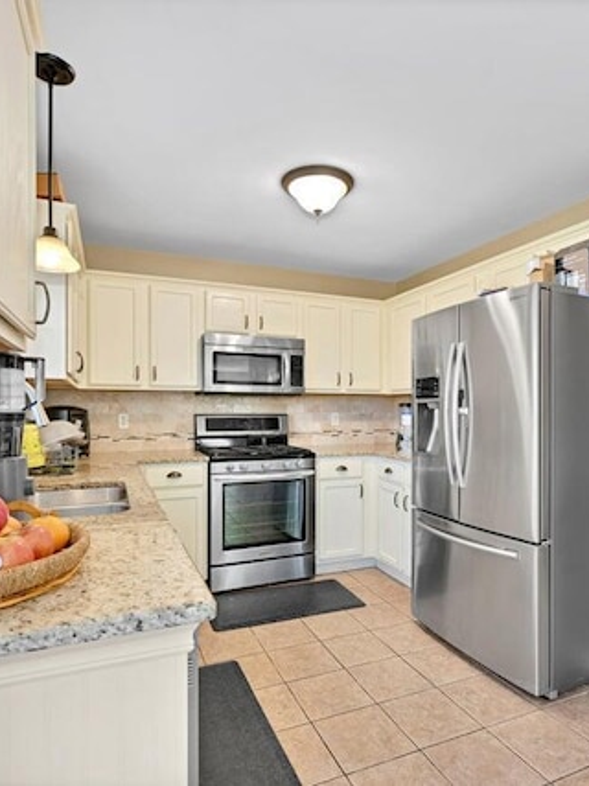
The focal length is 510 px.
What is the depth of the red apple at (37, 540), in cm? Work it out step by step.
Edges: (28, 525), (46, 557)
Actual size ~ 7.0 cm
Size in pixels = sqrt((46 - 28)**2 + (557 - 525)**2) = 37 px
Depth = focal length * actual size / size in pixels = 510 * 7.0 / 37 = 96.5 cm
